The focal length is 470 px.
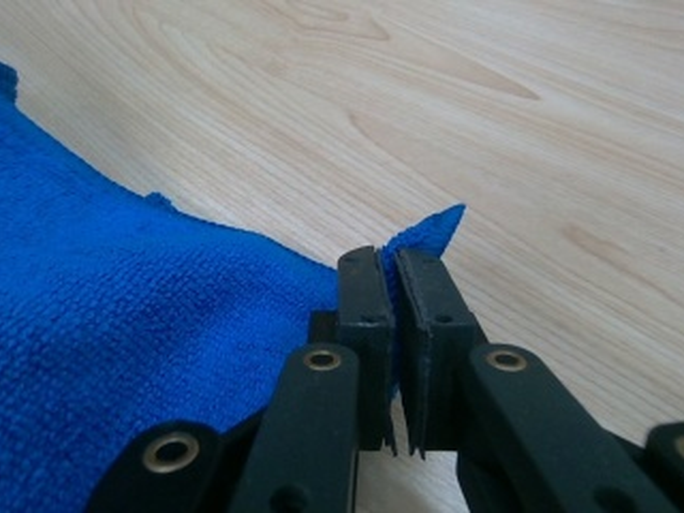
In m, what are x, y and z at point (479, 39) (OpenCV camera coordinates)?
(0.061, -0.096, 0.205)

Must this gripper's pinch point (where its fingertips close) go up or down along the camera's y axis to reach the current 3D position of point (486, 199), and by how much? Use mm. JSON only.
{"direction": "up", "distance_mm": 26}

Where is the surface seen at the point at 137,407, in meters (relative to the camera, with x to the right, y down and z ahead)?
(-0.043, 0.032, 0.099)

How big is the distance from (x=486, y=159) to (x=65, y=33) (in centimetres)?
21.2

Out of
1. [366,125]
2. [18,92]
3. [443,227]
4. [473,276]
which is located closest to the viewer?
[443,227]

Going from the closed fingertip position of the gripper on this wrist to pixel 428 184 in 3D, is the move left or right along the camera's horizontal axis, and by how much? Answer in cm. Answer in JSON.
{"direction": "right", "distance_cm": 2.1}

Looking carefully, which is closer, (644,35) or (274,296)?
(274,296)

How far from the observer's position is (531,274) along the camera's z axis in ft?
0.47

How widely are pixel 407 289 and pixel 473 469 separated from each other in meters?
0.03

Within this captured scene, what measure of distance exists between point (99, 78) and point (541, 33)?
0.20 meters

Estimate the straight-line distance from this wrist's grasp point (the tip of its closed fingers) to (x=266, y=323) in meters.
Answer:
0.03

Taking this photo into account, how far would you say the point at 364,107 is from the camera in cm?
18.7

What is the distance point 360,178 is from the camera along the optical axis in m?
0.17

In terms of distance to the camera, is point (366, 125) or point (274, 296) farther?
point (366, 125)

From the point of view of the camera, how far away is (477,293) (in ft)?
0.46

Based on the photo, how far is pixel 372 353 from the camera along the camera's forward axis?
7.7cm

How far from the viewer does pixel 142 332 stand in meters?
0.11

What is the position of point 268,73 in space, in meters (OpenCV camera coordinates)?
(-0.032, -0.079, 0.202)

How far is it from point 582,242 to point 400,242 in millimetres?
72

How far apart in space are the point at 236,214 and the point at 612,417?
129 millimetres

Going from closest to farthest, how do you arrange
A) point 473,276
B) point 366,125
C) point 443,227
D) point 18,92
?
point 443,227, point 473,276, point 366,125, point 18,92

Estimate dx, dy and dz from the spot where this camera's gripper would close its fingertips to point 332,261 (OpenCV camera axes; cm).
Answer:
(-1.3, -0.5, 3.8)

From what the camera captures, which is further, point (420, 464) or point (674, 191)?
point (674, 191)

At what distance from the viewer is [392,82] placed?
193 millimetres

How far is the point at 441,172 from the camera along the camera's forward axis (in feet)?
0.55

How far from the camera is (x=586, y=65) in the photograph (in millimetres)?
192

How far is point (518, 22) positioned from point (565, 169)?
0.09m
